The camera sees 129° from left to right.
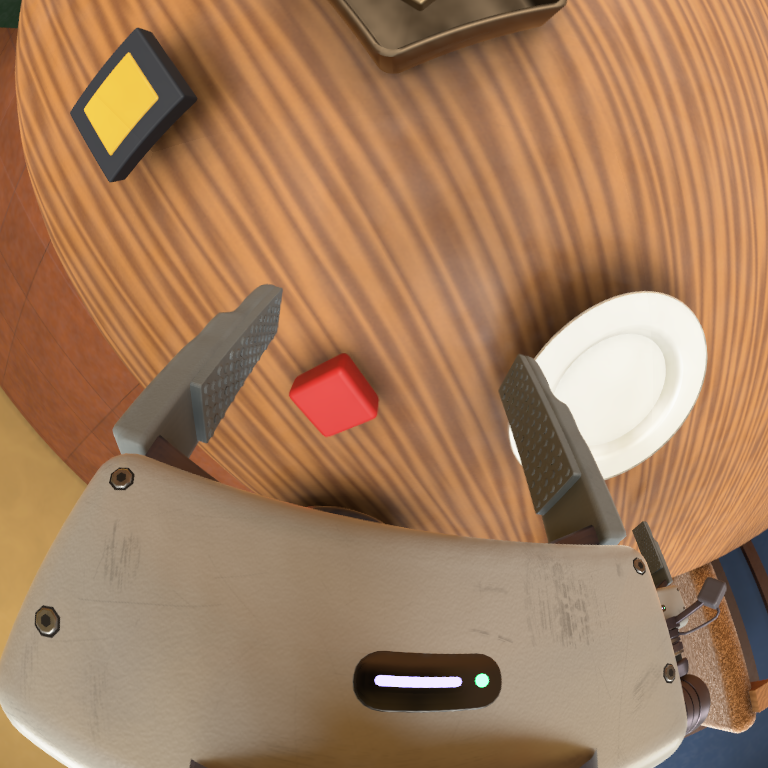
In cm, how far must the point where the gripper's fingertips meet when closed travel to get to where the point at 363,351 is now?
10.1

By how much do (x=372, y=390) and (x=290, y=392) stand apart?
6.0 centimetres

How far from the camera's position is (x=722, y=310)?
19.3 centimetres

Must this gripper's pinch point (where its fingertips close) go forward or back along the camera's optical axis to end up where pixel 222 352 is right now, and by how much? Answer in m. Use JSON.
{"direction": "back", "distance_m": 0.056}

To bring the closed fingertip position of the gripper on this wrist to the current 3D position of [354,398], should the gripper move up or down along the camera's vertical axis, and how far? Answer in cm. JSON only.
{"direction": "down", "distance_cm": 2.8}

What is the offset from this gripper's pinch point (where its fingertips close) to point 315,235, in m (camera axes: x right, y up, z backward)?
(-0.049, 0.074, -0.052)

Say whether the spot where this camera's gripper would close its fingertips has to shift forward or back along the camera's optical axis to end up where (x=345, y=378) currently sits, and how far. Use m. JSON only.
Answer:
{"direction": "forward", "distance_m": 0.082}

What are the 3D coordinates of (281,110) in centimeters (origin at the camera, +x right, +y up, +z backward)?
(-6.0, 16.1, -15.0)

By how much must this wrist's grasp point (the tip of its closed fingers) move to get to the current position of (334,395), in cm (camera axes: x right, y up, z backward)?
(-4.1, -2.6, -9.0)

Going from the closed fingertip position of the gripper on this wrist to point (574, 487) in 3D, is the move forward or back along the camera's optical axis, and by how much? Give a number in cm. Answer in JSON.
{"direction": "back", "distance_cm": 5.5}

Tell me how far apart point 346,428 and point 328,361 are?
52 mm

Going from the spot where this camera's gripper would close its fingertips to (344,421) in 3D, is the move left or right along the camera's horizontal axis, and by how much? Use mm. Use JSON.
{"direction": "left", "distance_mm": 35}

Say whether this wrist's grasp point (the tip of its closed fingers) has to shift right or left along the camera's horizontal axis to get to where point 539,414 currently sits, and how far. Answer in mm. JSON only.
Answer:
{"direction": "right", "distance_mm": 50}

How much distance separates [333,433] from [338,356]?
60 millimetres

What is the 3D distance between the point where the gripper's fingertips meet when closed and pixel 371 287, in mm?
84

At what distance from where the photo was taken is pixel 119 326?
0.782ft

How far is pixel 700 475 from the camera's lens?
31.9cm

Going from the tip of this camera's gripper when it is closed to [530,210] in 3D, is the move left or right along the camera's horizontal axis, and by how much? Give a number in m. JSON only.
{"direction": "right", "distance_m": 0.083}

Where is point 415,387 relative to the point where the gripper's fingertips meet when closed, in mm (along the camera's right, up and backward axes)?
(18, -21, -114)

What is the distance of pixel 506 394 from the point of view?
14.7 cm
